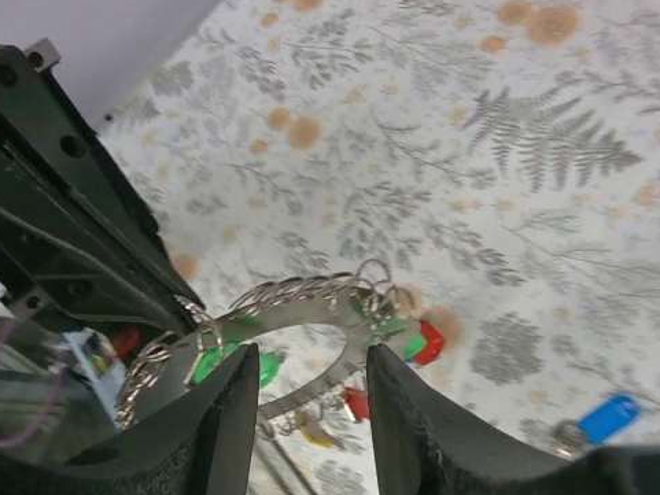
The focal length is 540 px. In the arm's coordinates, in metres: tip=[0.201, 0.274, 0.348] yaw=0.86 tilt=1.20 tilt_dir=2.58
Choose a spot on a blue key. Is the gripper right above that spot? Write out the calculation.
Blue key: at (612, 418)
Going straight down, the gripper lands at: (466, 419)
Gap right in the image ~ 0.109 m
Gap up in the image ~ -0.002 m
Image right, in the arm's axes = (cos(yaw), sin(yaw)) = (cos(0.86), sin(0.86)) = (0.652, 0.758)
Image up, in the arm's axes = (-sin(yaw), cos(yaw)) = (-0.758, 0.652)
Move = gap right * image right + gap up * image up = 0.109 * (0.652, 0.758) + (-0.002) * (-0.758, 0.652) = (0.073, 0.081) m
New position = tip + move = (0.201, 0.274) + (0.073, 0.081) = (0.274, 0.355) m
Length of the move = sqrt(0.073**2 + 0.081**2) = 0.109 m
Lined up (within 0.02 m)? 0.109 >= 0.02, so no
